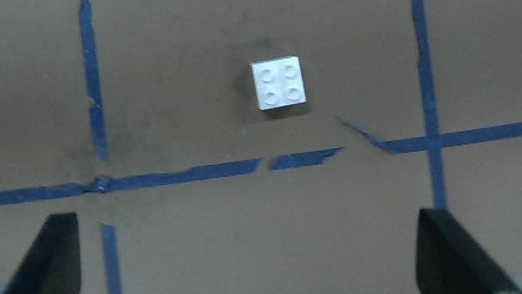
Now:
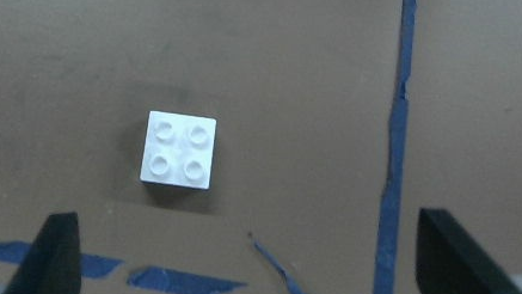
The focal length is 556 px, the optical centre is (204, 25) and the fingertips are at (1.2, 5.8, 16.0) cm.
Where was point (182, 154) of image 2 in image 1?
[282, 86]
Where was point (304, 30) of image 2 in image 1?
out of view
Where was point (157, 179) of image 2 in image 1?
[271, 106]
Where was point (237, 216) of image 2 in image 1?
[326, 109]
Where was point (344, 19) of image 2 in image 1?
out of view
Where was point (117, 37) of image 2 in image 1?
[209, 19]
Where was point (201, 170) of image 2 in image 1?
[298, 92]
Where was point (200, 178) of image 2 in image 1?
[298, 97]
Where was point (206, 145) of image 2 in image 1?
[296, 75]
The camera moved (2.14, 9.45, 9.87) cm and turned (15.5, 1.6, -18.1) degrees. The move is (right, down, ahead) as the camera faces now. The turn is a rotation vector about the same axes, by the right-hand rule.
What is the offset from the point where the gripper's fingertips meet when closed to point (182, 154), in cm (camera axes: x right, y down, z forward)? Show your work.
Same point in image 1: (282, 86)
Lens distortion: small
Corrected for the turn = (282, 86) rotated by (-15.5, -1.6, 18.1) degrees = (222, 265)
Parallax in y = 265 - 154 = 111 px
Pixels from centre = 265 - 25 = 240 px
Depth = (focal length * move down - pixels from centre * move ahead) / parallax = (556 * 9.45 - 240 * 9.87) / 111 = (5254.2 - 2368.8) / 111 = 2885.4 / 111 = 26.0 cm
Right of the camera = (x - centre x) * depth / focal length = (182 - 204) * 26.0 / 556 = -1.0 cm
Down from the camera = (y - centre y) * depth / focal length = (154 - 25) * 26.0 / 556 = 6.0 cm
From the fingertips = (right, down, depth) - fingertips = (-1.0, 6.0, 26.0) - (1.2, 5.8, 16.0) = (-2.2, 0.2, 10.0) cm
Is that point where the fingertips would close? no
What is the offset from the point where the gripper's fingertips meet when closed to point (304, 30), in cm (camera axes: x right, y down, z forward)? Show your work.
Same point in image 1: out of view, so can't triangulate
Depth ~ 29.6 cm
Right of the camera = (x - centre x) * depth / focal length = (304 - 204) * 29.6 / 556 = 5.3 cm
Down from the camera = (y - centre y) * depth / focal length = (30 - 25) * 29.6 / 556 = 0.3 cm
From the fingertips = (right, down, depth) - fingertips = (5.3, 0.3, 29.6) - (1.2, 5.8, 16.0) = (4.1, -5.5, 13.6) cm
Is that point where the fingertips would close? no
